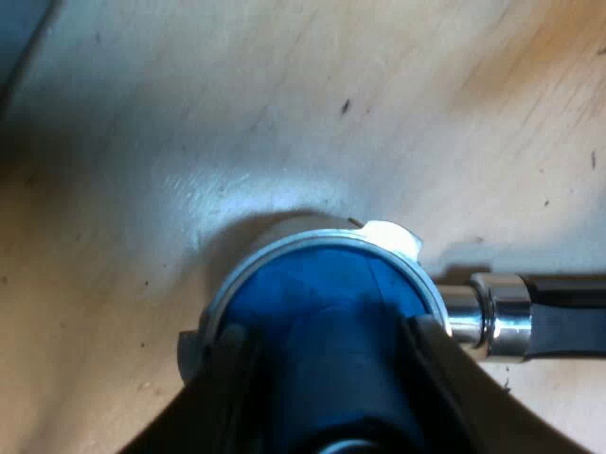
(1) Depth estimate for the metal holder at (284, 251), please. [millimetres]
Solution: around 125 mm
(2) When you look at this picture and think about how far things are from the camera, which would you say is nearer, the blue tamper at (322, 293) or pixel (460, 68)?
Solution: the blue tamper at (322, 293)
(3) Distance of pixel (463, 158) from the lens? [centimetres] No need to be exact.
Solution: around 18 cm
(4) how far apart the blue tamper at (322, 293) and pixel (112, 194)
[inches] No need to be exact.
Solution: around 3 in
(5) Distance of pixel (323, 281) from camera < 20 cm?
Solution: yes
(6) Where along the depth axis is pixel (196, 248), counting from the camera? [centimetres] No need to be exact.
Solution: around 16 cm
